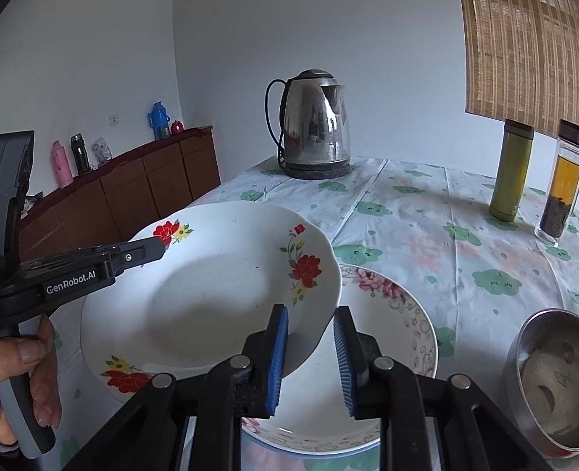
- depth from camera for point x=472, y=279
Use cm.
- Its depth is about 24.4 centimetres.
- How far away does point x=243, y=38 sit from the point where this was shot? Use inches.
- I'd estimate 64.3 inches.
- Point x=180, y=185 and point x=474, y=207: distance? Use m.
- Just about 2.164 metres.
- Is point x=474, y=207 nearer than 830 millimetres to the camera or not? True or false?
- True.
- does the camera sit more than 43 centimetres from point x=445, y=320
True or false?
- False.
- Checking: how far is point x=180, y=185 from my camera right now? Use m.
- The camera is 2.081 metres from point x=180, y=185.
